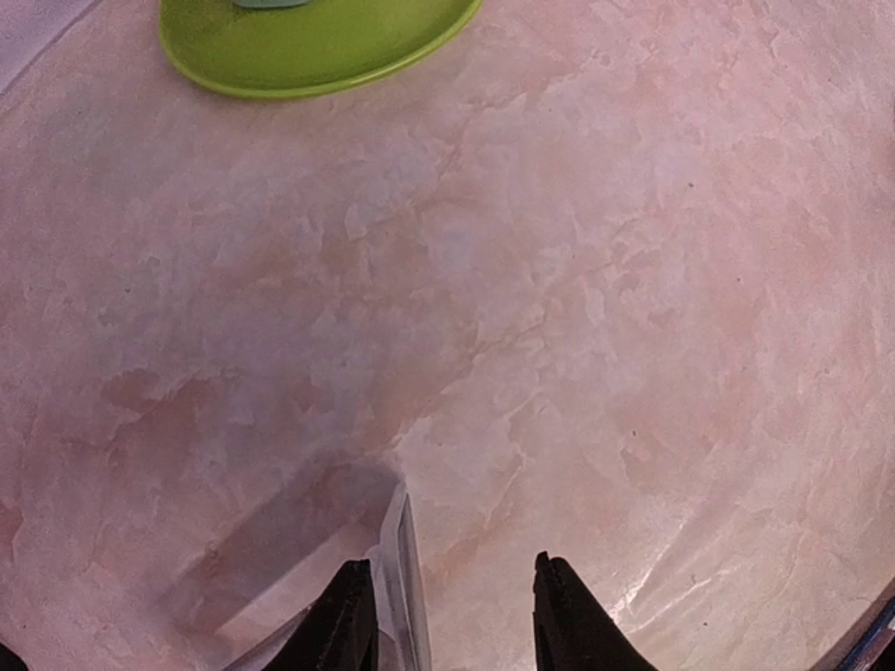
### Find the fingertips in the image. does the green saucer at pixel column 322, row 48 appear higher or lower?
higher

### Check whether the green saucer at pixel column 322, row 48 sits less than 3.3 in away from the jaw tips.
no

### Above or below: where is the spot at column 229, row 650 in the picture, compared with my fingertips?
below

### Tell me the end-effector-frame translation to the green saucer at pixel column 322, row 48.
2.1 in to the left, 4.6 in up and 5.8 in forward

